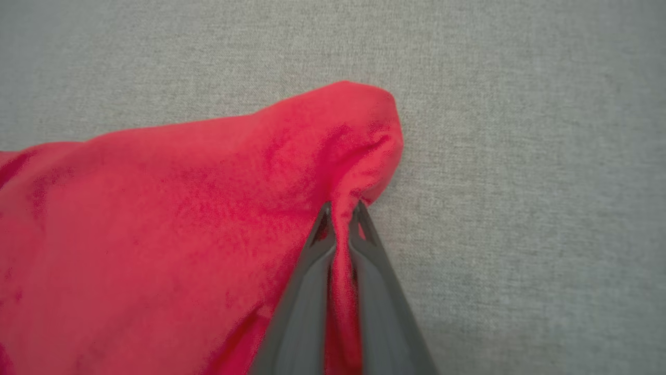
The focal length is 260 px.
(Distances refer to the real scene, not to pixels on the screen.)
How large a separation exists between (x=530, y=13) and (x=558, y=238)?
4.61 inches

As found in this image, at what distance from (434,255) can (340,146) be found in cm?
6.1

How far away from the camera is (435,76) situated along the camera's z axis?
0.413 feet

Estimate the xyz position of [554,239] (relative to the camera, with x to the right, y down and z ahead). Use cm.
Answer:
(9.2, 2.2, 10.2)

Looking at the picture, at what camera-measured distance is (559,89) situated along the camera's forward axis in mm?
117

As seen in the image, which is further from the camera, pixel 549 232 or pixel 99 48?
pixel 99 48

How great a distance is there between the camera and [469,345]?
0.322 feet

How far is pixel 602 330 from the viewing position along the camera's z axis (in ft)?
0.304

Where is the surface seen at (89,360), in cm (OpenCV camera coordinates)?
(-11.0, 7.9, 10.9)

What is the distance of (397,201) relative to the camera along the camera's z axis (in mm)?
114

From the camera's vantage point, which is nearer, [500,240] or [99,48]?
[500,240]

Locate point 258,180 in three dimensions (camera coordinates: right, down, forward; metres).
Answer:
(-0.032, -0.002, 0.115)

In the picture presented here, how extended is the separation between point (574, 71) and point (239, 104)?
16.9 cm

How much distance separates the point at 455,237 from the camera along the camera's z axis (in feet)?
0.352

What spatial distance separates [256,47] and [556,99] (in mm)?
156

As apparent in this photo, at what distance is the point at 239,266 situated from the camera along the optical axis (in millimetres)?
112

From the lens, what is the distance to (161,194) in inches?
4.85

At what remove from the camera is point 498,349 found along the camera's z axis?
0.096m

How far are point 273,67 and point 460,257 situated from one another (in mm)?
131

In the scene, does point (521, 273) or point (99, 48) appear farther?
point (99, 48)

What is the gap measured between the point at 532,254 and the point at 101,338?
191 mm
